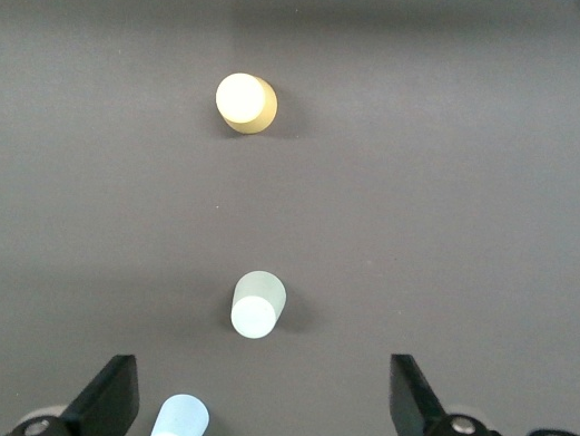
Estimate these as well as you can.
Query: which is nearer, point 244,103 or point 118,115
A. point 244,103
B. point 118,115
Result: A
Query: depth from camera for point 482,251
A. 93.4 centimetres
B. 60.7 centimetres
Result: B
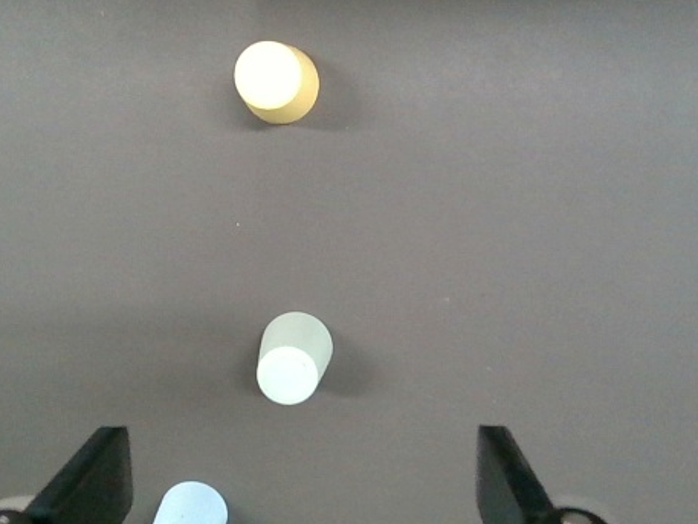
Query: which is nearer, point 81,329 or point 87,488
A. point 87,488
B. point 81,329
Result: A
Query: depth from camera for point 20,83
A. 87.8 centimetres
B. 57.9 centimetres
C. 133.1 centimetres
D. 38.2 centimetres
Result: B
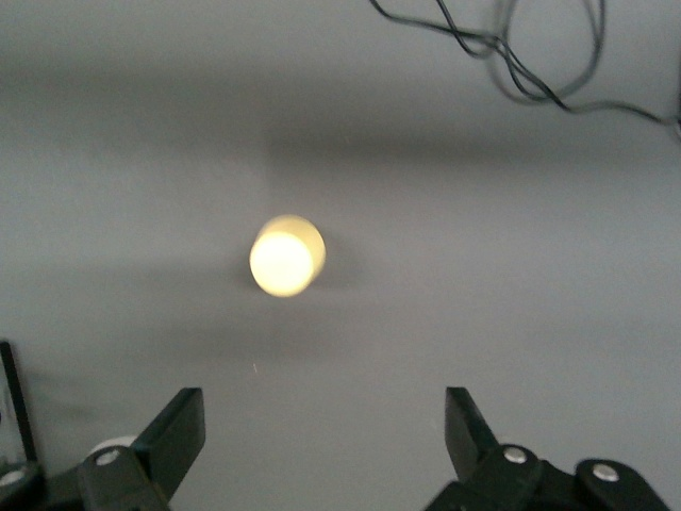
Query: depth from camera for point 98,149
A. 44.4 centimetres
B. 8.1 centimetres
C. 14.2 centimetres
D. 25.2 centimetres
Result: A
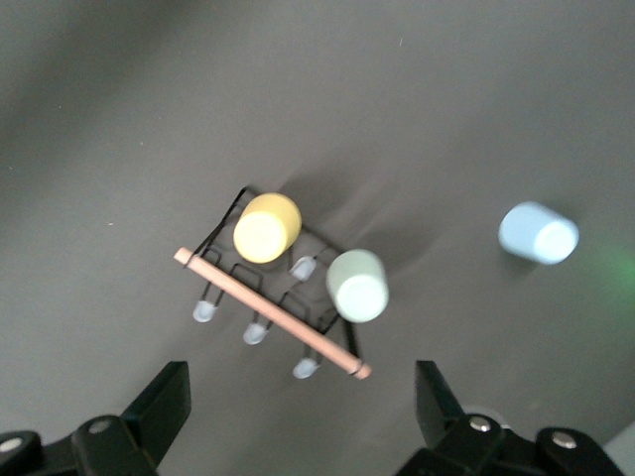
Query: depth from camera for point 457,70
A. 52.7 centimetres
B. 27.7 centimetres
Result: A
